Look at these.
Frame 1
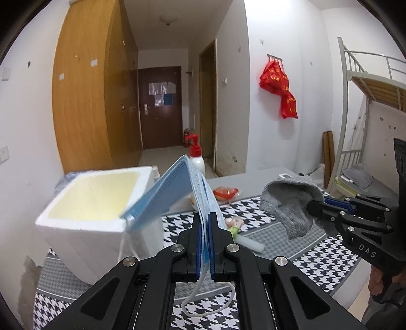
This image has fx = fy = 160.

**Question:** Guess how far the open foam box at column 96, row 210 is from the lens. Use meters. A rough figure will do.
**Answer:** 0.3

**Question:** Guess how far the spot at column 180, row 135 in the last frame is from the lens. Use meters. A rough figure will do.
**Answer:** 3.8

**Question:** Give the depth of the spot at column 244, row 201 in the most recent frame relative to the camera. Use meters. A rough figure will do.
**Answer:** 0.5

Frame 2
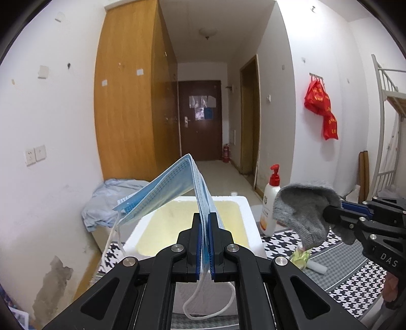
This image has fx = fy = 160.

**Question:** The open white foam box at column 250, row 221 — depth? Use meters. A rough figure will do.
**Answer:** 0.2

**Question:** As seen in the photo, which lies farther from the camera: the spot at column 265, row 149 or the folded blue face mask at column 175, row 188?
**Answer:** spot at column 265, row 149

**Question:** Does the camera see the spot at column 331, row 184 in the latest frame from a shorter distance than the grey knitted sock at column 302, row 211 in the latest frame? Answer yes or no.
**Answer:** no

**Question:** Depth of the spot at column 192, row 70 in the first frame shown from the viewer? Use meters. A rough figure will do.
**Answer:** 2.8

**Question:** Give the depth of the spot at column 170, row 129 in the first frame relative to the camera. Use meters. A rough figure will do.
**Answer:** 3.6

